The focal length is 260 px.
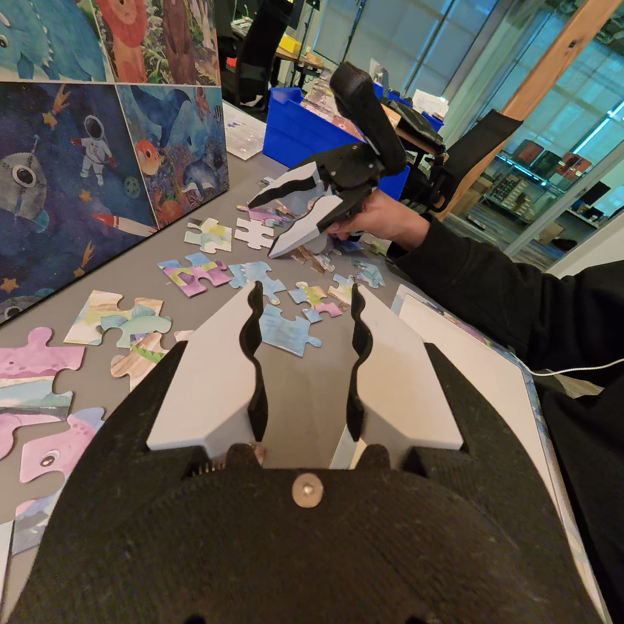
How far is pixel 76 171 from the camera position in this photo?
17.5 cm

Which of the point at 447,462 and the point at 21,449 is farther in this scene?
the point at 21,449

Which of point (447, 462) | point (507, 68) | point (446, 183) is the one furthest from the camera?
point (507, 68)

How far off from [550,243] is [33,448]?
603.1 cm

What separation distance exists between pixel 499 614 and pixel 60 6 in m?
0.295

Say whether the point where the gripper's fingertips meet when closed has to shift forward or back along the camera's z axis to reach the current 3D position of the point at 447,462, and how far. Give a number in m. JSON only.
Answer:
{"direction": "back", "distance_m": 0.094}

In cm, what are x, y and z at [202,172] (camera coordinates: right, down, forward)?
(-12.7, -16.1, 30.3)

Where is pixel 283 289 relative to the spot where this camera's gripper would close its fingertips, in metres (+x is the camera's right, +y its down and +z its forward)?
(-0.030, -0.010, 0.125)

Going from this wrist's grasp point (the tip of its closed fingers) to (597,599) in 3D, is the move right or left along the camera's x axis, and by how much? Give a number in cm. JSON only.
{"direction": "right", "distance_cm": 20.3}

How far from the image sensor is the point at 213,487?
0.050 m

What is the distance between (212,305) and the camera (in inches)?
8.93

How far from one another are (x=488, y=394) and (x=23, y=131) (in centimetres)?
43.3

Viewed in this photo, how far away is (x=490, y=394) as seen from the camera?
11.70 inches

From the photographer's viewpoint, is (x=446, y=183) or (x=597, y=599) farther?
(x=446, y=183)

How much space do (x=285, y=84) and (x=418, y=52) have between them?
2.869m

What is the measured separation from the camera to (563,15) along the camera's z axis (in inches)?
145.06

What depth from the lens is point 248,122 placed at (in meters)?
0.604

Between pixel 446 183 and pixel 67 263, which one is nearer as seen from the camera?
pixel 67 263

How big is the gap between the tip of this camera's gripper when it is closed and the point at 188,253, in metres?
0.166

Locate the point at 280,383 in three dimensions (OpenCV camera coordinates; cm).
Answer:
(-2.4, 5.6, 20.3)

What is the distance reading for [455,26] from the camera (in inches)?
179.64

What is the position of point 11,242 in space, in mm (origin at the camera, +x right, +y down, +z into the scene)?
(-172, -40, 150)

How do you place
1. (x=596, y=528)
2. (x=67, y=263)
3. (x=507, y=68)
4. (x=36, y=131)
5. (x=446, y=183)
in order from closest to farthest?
(x=36, y=131) < (x=67, y=263) < (x=596, y=528) < (x=446, y=183) < (x=507, y=68)

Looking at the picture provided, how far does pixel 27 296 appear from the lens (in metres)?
0.163

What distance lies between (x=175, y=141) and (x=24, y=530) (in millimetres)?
295

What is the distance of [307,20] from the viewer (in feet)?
13.357

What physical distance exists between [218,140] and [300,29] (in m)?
5.822
